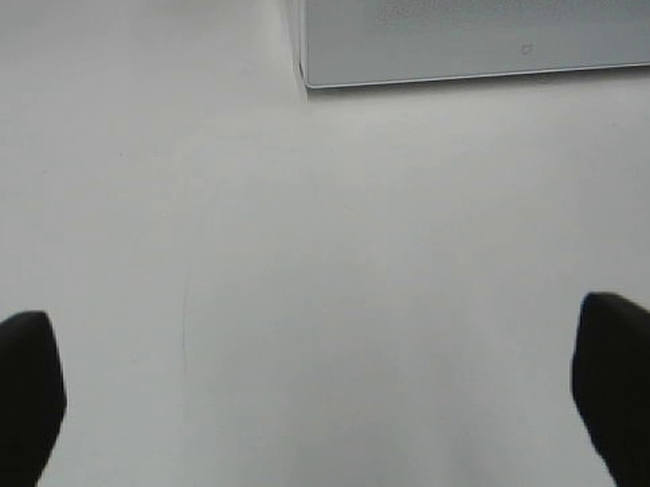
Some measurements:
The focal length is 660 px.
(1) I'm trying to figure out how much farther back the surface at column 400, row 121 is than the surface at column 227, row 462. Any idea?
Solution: 6.5 inches
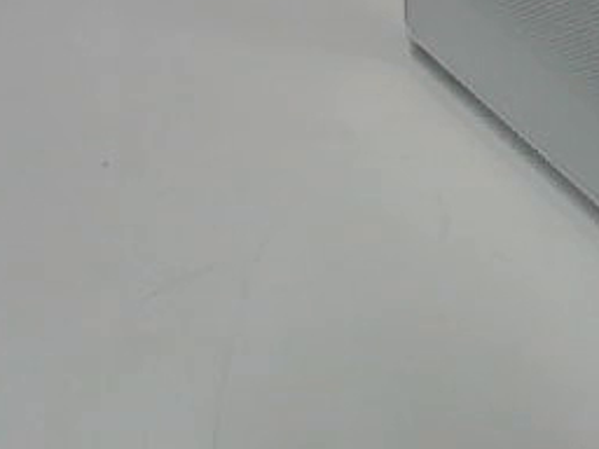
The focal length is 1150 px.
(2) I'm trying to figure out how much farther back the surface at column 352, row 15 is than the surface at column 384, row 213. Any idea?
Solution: 3.7 inches
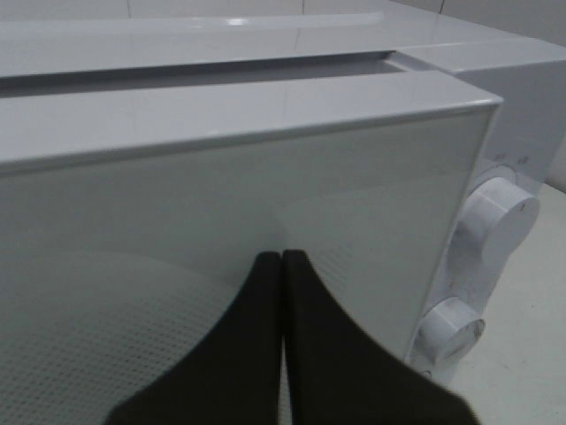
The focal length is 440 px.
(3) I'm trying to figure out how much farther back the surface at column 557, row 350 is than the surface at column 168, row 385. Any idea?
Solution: 11.7 inches
